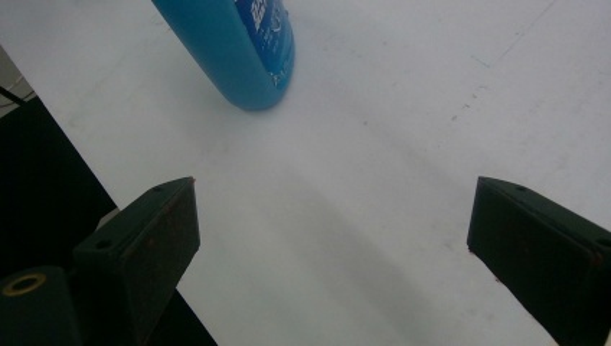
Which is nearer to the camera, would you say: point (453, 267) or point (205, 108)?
Point (453, 267).
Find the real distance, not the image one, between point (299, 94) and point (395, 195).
11.0 cm.
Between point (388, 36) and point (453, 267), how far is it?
17.8 cm.
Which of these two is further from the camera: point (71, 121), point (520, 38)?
Point (71, 121).
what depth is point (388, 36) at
24.8 cm.
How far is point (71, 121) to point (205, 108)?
15.6 cm.
